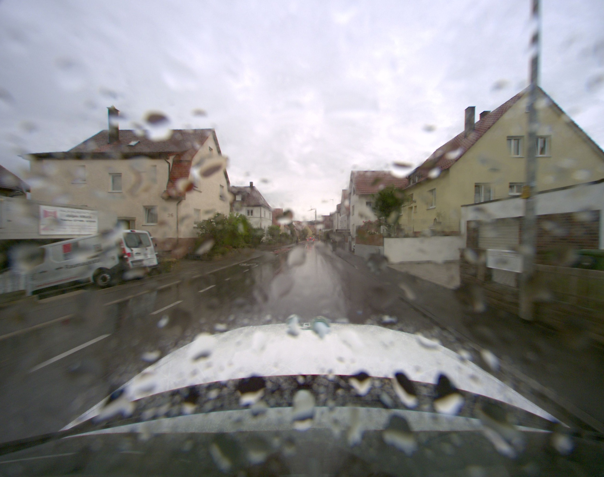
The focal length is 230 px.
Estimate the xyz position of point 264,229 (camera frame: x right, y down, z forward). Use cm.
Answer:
(-694, -122, 3748)

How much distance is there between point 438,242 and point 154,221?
18.1m

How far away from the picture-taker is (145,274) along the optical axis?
31.1ft

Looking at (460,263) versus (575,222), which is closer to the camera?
(460,263)

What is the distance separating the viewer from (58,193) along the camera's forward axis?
51.0 ft

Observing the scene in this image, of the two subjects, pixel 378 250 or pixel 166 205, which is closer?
pixel 378 250

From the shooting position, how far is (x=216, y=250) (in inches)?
647

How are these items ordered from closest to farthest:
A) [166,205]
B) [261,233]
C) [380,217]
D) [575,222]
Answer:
[575,222], [380,217], [166,205], [261,233]

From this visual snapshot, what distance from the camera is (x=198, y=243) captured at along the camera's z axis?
1785 cm

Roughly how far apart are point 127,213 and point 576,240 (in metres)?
22.1

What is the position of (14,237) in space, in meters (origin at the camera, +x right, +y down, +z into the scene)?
(-9.19, 0.01, 7.13)

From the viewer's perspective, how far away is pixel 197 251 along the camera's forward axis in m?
17.7

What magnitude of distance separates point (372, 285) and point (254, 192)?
37560 mm

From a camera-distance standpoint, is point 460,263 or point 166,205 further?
point 166,205

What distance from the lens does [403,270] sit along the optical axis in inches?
373

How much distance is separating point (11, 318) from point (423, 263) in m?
13.9

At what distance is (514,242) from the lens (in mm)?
9247

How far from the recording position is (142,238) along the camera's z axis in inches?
361

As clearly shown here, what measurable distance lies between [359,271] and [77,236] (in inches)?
457

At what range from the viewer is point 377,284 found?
737 centimetres

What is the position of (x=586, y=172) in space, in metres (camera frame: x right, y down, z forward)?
(16.61, -3.75, 13.38)

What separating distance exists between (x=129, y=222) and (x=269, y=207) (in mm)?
30906

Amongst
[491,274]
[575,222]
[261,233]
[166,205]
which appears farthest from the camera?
[261,233]
